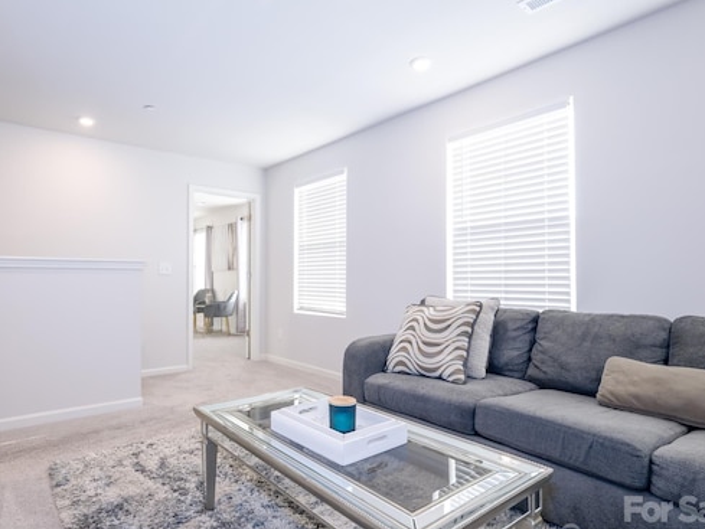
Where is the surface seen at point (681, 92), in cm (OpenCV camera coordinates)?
(169, -89, 243)

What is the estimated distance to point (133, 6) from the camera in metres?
2.21

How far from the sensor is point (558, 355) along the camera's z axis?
7.91 ft

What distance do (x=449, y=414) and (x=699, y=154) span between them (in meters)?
1.82

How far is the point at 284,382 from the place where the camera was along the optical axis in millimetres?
4165

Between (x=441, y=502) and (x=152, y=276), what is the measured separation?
165 inches

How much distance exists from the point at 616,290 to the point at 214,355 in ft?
15.4

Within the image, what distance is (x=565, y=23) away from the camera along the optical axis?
2.58 meters

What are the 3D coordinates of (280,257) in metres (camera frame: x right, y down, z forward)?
(-0.90, -0.09, 5.26)

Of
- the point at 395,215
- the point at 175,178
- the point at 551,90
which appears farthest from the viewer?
the point at 175,178

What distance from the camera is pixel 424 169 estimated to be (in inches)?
143

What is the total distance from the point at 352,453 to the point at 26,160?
13.8 ft

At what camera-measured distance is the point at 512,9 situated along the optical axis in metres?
2.41

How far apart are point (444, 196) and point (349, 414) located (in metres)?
2.33

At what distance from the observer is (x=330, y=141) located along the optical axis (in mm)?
4525

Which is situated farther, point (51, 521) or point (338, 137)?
point (338, 137)

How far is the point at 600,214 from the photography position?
2.68 meters

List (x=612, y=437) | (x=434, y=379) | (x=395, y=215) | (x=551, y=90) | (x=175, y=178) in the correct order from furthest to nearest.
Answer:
1. (x=175, y=178)
2. (x=395, y=215)
3. (x=551, y=90)
4. (x=434, y=379)
5. (x=612, y=437)

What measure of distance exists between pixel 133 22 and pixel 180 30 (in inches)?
10.1

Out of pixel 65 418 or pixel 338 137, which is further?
pixel 338 137

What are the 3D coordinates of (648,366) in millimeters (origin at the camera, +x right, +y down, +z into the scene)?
(1274, 448, 2001)

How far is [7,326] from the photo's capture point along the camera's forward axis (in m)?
2.77

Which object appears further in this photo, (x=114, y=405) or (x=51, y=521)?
(x=114, y=405)
